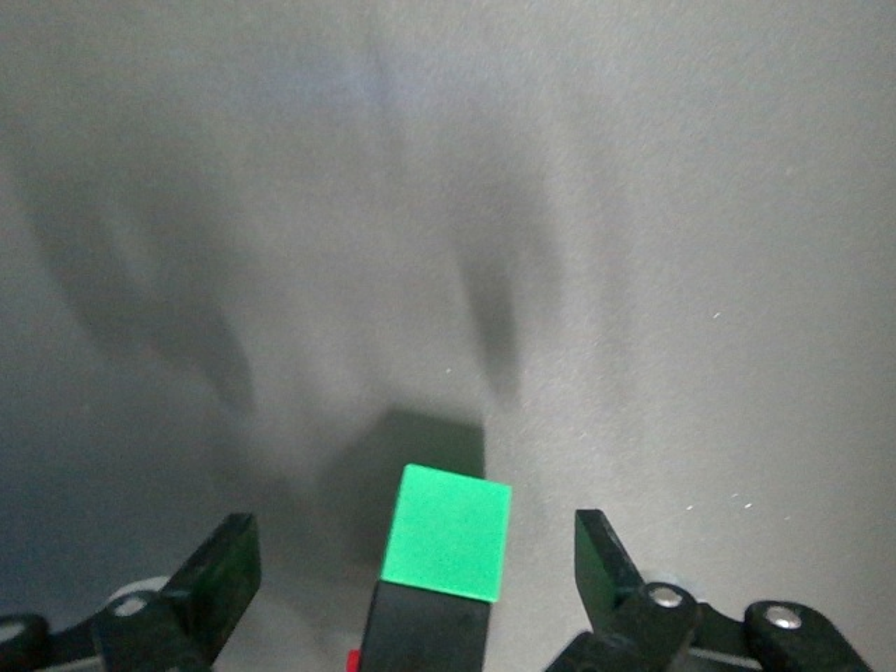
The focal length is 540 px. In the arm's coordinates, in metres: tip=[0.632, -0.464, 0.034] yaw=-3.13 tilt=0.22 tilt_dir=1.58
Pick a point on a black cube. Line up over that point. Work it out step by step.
Black cube: at (420, 639)
Where the gripper would land: (418, 547)
Gap right in the image ~ 0.002 m
Gap up in the image ~ -0.012 m
Image right, in the arm's axes = (cos(yaw), sin(yaw)) = (cos(-3.13), sin(-3.13)) = (-1.000, -0.012)
Image up, in the arm's axes = (-sin(yaw), cos(yaw)) = (0.012, -1.000)
Move = gap right * image right + gap up * image up = 0.002 * (-1.000, -0.012) + (-0.012) * (0.012, -1.000) = (-0.002, 0.012) m
Target = tip + move = (0.632, -0.464) + (-0.002, 0.012) = (0.630, -0.452) m
Length of the move = sqrt((-0.002)**2 + 0.012**2) = 0.012 m
Lined up to begin with (within 0.02 m)? 0.012 < 0.02, so yes
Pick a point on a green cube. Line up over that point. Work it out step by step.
Green cube: at (448, 531)
Where the gripper would land: (418, 547)
Gap right in the image ~ 0.009 m
Gap up in the image ~ 0.010 m
Image right, in the arm's axes = (cos(yaw), sin(yaw)) = (cos(-3.13), sin(-3.13)) = (-1.000, -0.012)
Image up, in the arm's axes = (-sin(yaw), cos(yaw)) = (0.012, -1.000)
Move = gap right * image right + gap up * image up = 0.009 * (-1.000, -0.012) + 0.010 * (0.012, -1.000) = (-0.009, -0.010) m
Target = tip + move = (0.632, -0.464) + (-0.009, -0.010) = (0.623, -0.474) m
Length of the move = sqrt((-0.009)**2 + (-0.010)**2) = 0.013 m
Lined up to begin with (within 0.02 m)? 0.013 < 0.02, so yes
